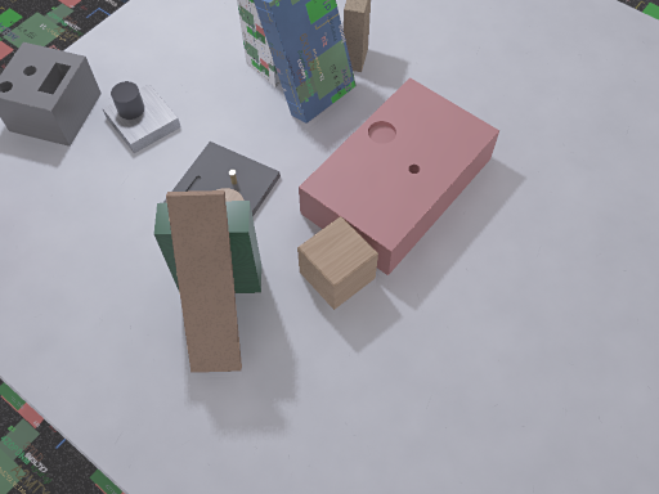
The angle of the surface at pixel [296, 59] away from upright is 18 degrees.
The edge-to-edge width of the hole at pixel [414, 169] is 12mm.
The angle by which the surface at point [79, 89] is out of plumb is 0 degrees.
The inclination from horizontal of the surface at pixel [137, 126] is 0 degrees.
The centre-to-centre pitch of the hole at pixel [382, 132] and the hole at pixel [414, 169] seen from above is 57mm.
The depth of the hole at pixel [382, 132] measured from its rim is 7mm.
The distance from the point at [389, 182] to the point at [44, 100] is 376mm.
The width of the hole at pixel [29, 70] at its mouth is 14mm.
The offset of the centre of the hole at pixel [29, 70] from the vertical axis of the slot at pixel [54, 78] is 31mm.
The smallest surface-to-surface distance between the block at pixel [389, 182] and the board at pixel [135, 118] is 182mm.
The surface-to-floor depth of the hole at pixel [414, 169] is 14mm.
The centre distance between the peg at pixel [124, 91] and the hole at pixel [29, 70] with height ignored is 103mm.
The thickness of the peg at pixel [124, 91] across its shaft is 31mm.
